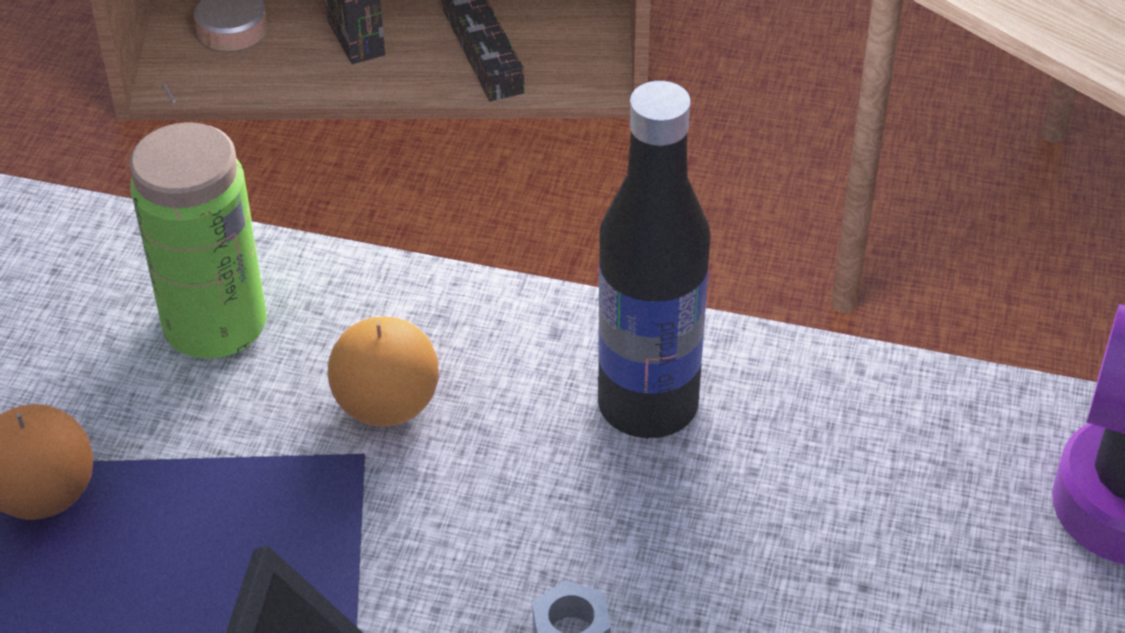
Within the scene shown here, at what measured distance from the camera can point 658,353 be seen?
3.567 feet

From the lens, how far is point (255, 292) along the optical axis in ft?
3.83

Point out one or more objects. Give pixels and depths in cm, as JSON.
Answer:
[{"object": "jar", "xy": [198, 239], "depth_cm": 110.6}]

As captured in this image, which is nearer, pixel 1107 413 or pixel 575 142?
pixel 1107 413

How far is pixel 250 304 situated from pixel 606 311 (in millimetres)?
225

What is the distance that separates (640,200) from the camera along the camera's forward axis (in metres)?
1.02

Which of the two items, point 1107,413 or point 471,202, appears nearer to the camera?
point 1107,413

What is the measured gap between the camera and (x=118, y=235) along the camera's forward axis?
1.26 meters

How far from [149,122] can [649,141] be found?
4.651ft

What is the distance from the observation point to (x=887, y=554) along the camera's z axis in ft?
3.55

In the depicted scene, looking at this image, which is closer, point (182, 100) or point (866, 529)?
point (866, 529)

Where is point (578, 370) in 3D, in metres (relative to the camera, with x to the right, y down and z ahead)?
(0.010, 0.032, 1.177)

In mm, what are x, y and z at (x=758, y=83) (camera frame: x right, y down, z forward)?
(234, -278, 2345)

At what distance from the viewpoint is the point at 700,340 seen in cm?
110.4

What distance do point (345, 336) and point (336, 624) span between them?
0.911 ft

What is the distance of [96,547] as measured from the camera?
1.09 m

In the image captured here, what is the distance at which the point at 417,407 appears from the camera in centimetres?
112.4

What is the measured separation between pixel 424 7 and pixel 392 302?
126.5 cm
